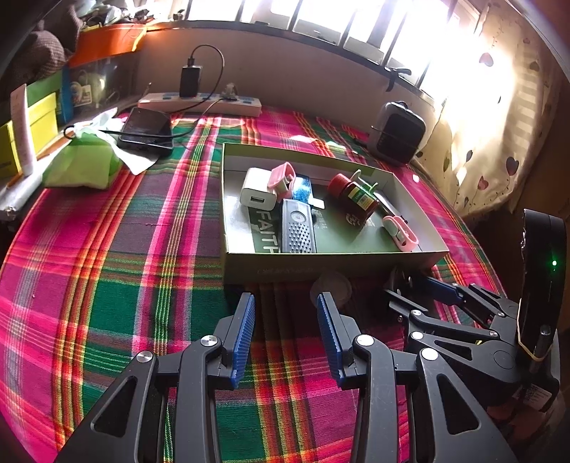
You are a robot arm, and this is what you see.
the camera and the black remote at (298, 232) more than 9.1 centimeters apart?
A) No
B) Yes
B
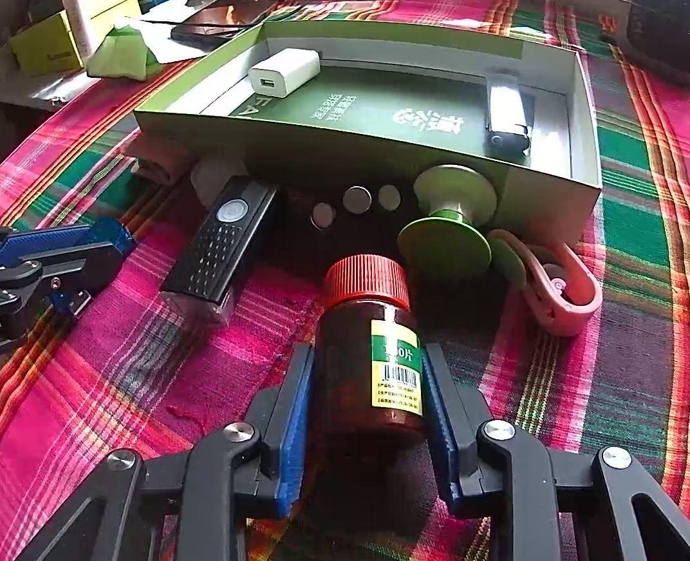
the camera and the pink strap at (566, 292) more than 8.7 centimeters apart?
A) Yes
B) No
A
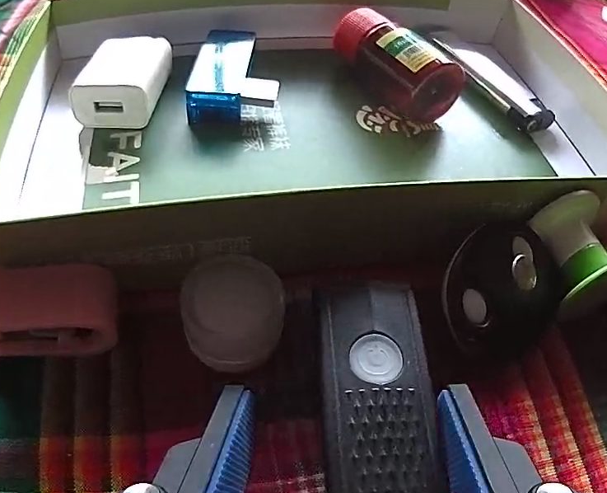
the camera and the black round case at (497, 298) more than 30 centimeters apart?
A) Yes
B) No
B
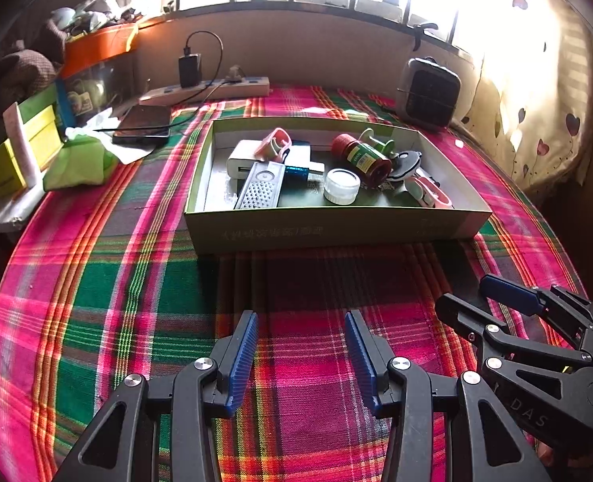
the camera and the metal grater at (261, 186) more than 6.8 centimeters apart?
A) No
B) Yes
B
